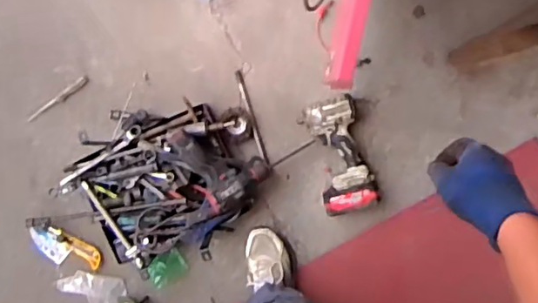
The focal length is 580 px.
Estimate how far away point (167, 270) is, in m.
1.298
